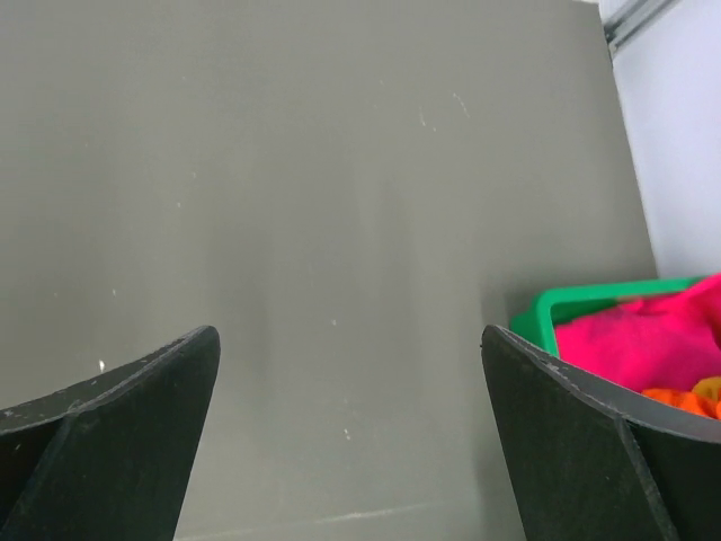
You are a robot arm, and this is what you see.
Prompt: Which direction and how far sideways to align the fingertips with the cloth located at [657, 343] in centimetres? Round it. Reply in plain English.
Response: Measured sideways from the fingers, the position of the cloth located at [657, 343] is 25 cm to the right.

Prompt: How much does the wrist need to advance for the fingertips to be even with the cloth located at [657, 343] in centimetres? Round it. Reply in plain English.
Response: Along the gripper's pointing direction, the cloth located at [657, 343] lies ahead of the fingertips by 11 cm.

